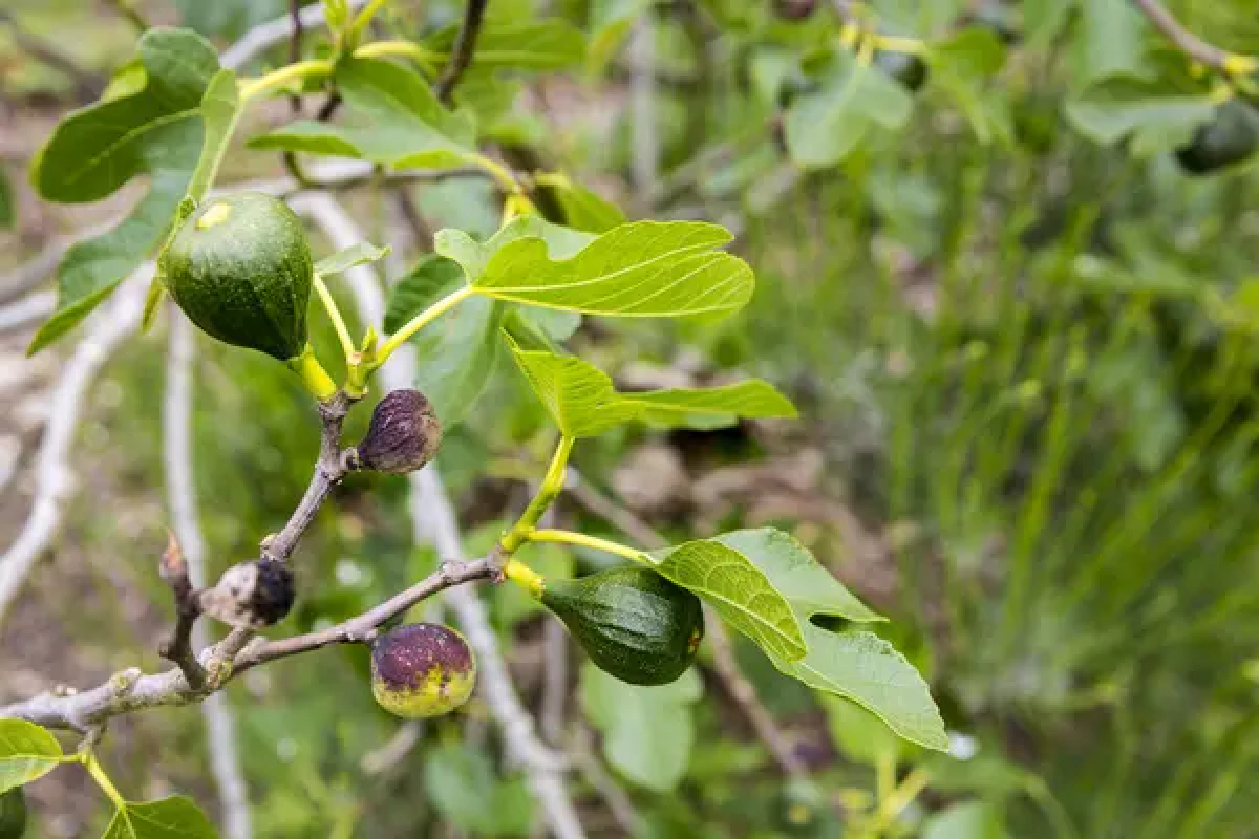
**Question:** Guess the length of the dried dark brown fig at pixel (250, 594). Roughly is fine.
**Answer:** 2 cm

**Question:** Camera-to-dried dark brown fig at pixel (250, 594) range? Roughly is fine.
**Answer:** 38 cm

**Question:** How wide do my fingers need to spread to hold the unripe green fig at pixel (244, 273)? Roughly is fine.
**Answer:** 3 cm

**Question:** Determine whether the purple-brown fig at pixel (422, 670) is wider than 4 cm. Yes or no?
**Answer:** no

